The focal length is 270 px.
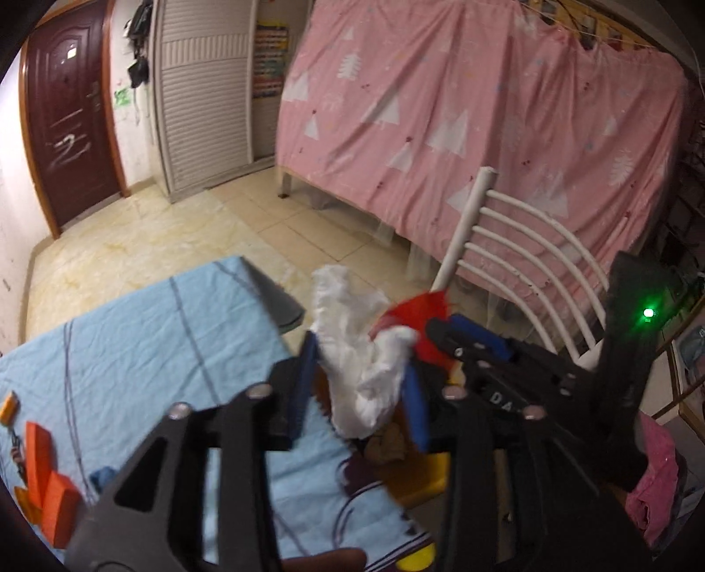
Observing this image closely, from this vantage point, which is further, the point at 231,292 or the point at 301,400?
the point at 231,292

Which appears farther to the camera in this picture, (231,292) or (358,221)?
(358,221)

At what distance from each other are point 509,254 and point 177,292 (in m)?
1.125

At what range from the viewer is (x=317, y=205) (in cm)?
177.1

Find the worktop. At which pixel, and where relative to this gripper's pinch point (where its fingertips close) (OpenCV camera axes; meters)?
(132, 334), offset (-0.224, 0.021, 0.068)

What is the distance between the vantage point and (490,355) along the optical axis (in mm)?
143

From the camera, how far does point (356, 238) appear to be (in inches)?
63.77

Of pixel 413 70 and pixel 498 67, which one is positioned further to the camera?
pixel 413 70

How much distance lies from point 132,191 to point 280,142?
5.070 feet

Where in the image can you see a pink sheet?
(462, 110)

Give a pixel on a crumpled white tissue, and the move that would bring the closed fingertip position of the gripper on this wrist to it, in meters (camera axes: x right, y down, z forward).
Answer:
(361, 352), offset (0.002, -0.002, -0.011)

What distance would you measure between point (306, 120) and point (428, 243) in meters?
0.984

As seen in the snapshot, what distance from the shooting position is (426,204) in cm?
117.2

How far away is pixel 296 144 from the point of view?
1.496 metres

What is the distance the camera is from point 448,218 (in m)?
1.129

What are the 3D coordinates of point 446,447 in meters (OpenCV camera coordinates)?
(0.026, 0.049, 0.065)

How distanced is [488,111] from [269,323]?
112.1cm

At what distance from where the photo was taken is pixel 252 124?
1.862 metres

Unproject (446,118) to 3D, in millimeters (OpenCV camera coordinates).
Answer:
(392, -702, 997)

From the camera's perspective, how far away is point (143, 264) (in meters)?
1.223
